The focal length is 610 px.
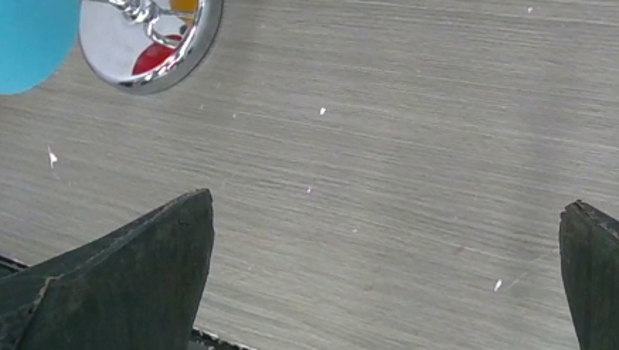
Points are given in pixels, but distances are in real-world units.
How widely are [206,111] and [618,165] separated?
0.332 metres

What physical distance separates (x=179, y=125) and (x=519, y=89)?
0.951 ft

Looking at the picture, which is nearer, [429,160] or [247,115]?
[429,160]

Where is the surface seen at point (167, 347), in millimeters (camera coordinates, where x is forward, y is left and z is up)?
(128, 27, -34)

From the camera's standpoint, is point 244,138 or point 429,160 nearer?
point 429,160

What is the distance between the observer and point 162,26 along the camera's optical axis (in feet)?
1.800

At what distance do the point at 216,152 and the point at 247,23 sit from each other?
0.370 ft

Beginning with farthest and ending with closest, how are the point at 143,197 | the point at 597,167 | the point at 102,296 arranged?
the point at 143,197
the point at 597,167
the point at 102,296

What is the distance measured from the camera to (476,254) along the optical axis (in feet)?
1.364

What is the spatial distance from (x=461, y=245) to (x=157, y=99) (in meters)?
0.300

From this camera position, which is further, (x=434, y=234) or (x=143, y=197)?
(x=143, y=197)

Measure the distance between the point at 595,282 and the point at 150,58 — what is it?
496mm

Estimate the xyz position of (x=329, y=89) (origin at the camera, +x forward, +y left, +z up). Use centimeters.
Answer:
(48.3, -1.7, 6.7)

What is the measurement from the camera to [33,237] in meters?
0.606

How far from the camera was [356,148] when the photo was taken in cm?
46.7

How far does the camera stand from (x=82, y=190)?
0.586 meters

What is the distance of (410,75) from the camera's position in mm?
454

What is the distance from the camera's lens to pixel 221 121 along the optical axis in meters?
0.526

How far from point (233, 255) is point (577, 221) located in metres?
0.397

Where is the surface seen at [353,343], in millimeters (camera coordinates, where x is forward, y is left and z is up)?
(450, -33, -121)

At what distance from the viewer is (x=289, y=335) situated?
0.474 m

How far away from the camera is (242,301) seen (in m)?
0.496

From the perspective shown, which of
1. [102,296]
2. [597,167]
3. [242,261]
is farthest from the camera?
[242,261]
